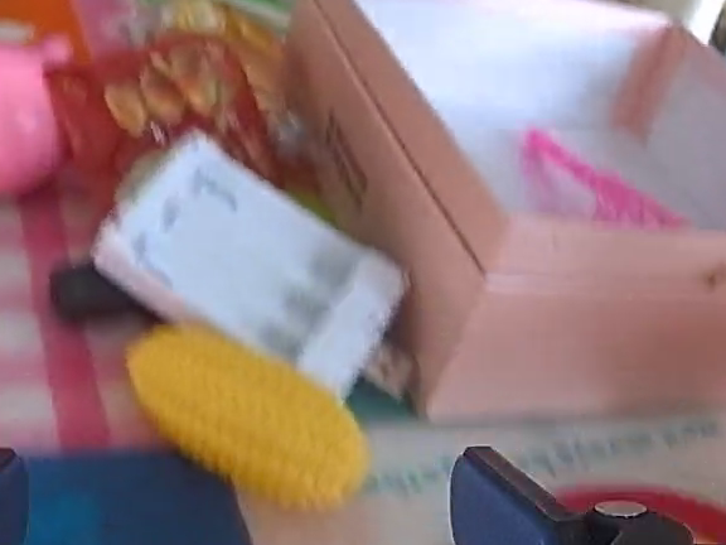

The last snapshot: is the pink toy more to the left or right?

Left

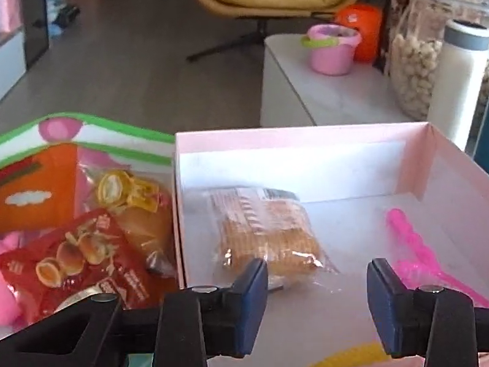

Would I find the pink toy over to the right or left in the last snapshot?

Right

